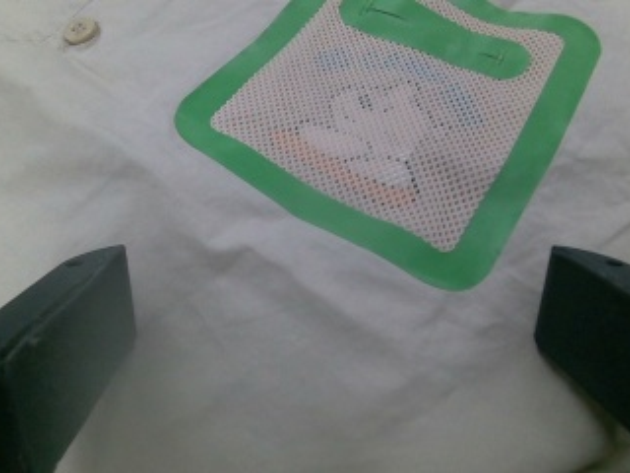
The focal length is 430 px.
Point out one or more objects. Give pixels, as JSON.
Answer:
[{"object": "green-bordered mesh pocket", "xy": [392, 129]}]

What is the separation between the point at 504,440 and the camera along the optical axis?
82 millimetres

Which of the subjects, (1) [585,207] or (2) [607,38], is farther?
(2) [607,38]

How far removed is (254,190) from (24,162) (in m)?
0.060

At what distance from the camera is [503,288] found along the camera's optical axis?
0.317 feet

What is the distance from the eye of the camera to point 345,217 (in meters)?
0.104

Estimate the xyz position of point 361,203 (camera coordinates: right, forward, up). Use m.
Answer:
(0.011, 0.106, 0.008)

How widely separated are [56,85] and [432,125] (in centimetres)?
10.3

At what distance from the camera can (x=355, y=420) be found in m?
0.083

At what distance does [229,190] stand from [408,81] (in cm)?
6.1

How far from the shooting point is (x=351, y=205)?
0.106m

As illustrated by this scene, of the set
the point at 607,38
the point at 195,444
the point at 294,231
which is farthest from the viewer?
the point at 607,38

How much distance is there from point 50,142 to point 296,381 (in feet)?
0.283

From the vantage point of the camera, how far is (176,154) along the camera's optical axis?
10.8 centimetres

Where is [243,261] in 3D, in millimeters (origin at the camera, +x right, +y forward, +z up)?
(-16, 97, -6)

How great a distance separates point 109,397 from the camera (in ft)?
0.279

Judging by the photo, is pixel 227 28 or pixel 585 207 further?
pixel 227 28

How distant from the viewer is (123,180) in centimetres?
10.3
